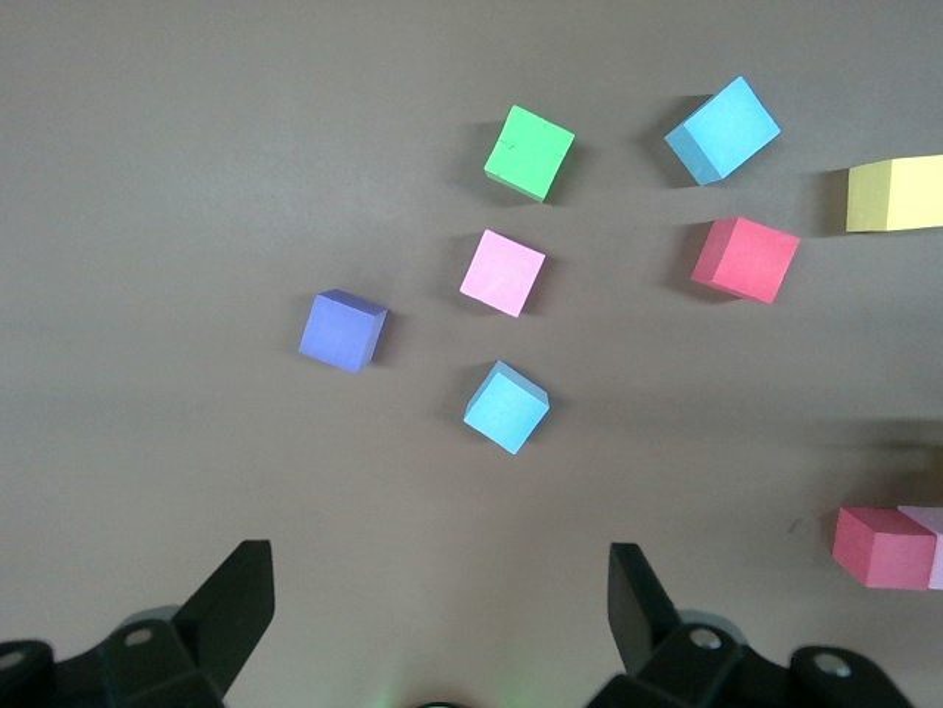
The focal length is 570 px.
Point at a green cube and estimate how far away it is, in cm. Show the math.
Position in the image: (529, 149)
Endpoints: (511, 187), (545, 120)
Span in pixels = √((545 − 511)² + (187 − 120)²) = 75 px
True span ≈ 6.3 cm
Depth = focal length × true span / span in pixels = 570 × 6.3 / 75 = 47.9 cm
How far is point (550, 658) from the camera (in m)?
0.67
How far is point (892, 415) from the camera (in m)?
0.59
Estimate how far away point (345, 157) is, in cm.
56.6
